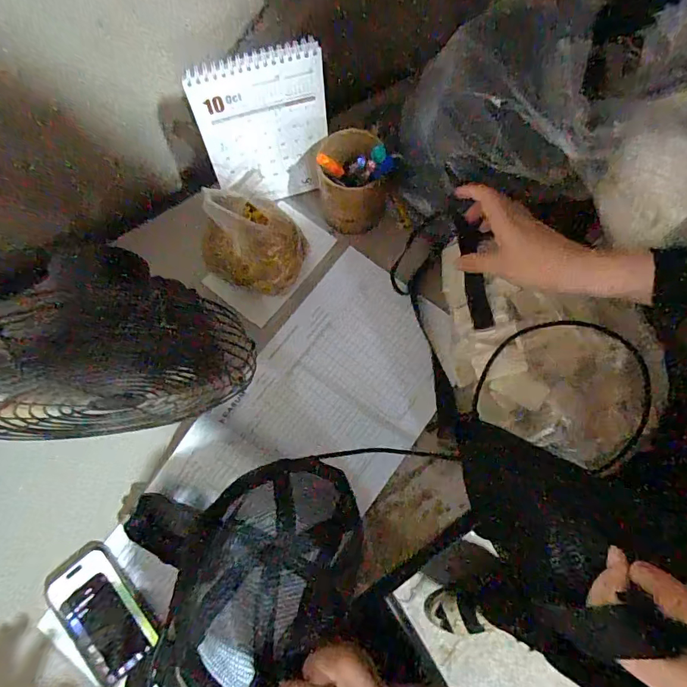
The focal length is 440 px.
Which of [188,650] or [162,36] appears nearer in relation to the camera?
[188,650]

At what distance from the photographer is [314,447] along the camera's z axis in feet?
1.67

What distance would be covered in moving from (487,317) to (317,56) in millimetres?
327

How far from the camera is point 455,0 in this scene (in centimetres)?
53.0

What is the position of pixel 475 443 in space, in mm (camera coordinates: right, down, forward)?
(153, 116, 515)

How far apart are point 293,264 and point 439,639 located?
3.624 feet

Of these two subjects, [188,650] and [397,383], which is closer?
[188,650]

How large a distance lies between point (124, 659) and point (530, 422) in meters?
0.49

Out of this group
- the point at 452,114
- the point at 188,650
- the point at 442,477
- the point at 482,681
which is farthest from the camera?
the point at 482,681

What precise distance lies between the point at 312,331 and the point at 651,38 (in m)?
0.45

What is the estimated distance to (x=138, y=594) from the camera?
1.550ft

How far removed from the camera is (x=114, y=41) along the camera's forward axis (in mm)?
457

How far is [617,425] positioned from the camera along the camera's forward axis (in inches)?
17.88

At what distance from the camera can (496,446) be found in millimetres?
509

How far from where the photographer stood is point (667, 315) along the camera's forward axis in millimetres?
439

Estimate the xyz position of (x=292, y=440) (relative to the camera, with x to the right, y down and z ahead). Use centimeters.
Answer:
(-5.9, 11.1, 51.2)

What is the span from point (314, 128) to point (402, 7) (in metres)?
0.19

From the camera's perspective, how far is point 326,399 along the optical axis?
0.53 m

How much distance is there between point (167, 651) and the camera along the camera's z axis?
1.290ft

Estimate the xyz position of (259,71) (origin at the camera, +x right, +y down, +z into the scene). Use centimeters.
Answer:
(-8.4, -27.1, 44.3)

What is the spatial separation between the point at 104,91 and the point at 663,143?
0.57 meters

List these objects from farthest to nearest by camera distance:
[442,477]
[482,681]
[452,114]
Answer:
[482,681] > [442,477] > [452,114]

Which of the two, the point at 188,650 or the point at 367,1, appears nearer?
the point at 188,650
